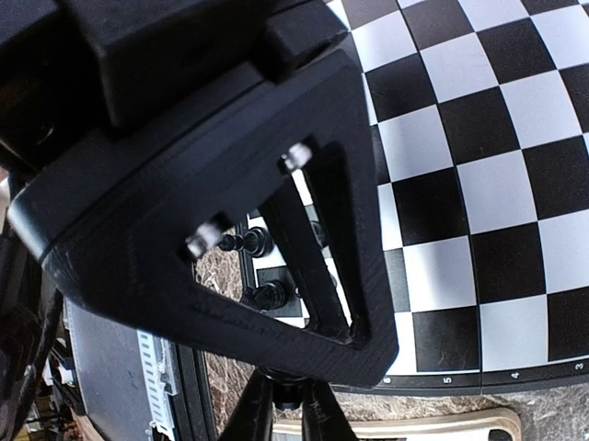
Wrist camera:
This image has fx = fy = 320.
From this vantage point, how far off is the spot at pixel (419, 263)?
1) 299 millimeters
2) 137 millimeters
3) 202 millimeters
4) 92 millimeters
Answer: 2)
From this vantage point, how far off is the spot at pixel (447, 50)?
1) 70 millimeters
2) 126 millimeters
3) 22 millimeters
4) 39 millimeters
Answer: 2)
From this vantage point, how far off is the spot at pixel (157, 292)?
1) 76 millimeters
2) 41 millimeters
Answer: 2)
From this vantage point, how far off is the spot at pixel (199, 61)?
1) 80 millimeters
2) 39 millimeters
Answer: 2)
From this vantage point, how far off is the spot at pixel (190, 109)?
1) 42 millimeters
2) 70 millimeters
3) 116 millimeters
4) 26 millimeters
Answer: 1)
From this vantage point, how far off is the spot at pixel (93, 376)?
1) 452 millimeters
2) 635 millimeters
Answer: 1)
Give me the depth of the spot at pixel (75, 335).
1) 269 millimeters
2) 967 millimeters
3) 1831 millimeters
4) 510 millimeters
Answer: 4)
